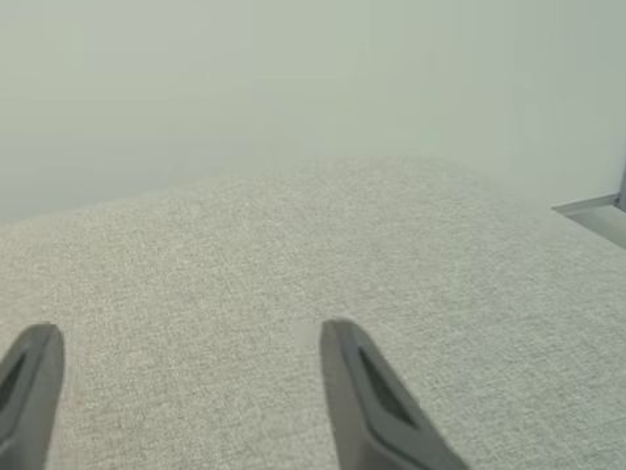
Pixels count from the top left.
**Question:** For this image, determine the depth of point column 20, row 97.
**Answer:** 714 millimeters from the camera.

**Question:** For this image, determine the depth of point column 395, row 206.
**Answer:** 447 millimeters from the camera.

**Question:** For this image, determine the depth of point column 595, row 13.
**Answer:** 956 millimeters from the camera.

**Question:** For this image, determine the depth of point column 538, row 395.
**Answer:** 284 millimeters from the camera.

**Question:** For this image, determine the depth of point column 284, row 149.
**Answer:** 867 millimeters from the camera.

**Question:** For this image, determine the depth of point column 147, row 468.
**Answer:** 236 millimeters from the camera.

